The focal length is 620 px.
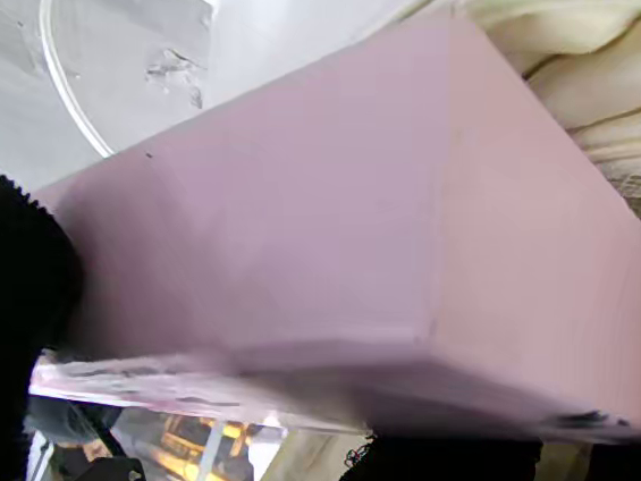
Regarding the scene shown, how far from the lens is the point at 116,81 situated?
15.09 inches

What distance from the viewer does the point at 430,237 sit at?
49mm

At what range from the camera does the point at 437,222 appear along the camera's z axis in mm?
49

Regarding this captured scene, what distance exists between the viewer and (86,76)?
39.2 centimetres

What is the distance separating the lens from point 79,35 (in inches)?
13.53

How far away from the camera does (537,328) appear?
57 mm

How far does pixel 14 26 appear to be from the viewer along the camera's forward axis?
0.361m

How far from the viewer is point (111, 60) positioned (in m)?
0.358

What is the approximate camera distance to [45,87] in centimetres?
43.3
